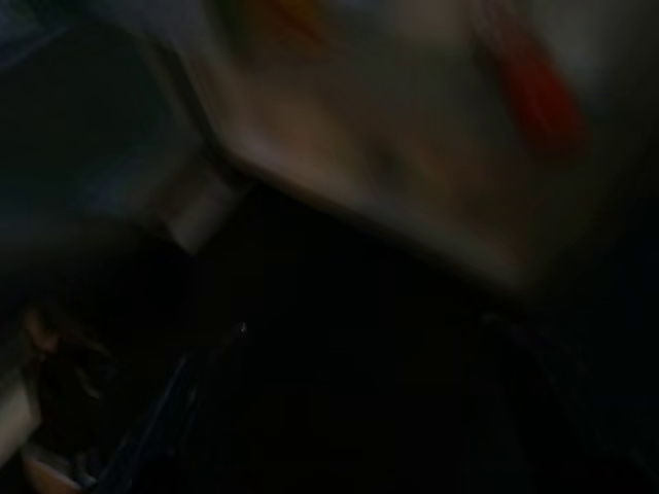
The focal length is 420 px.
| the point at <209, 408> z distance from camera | 0.08 m |
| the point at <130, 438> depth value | 0.07 m |
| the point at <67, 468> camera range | 0.44 m |
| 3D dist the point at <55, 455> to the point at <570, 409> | 0.55 m |
